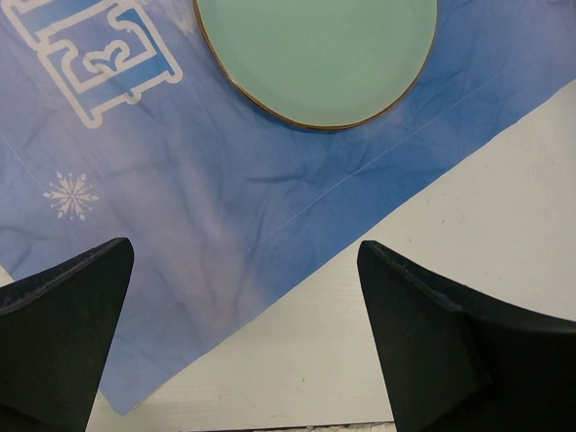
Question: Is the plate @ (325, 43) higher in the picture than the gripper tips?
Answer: Yes

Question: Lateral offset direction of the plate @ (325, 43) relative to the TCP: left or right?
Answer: Right

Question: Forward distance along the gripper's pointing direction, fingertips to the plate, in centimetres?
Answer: Around 20.7 cm

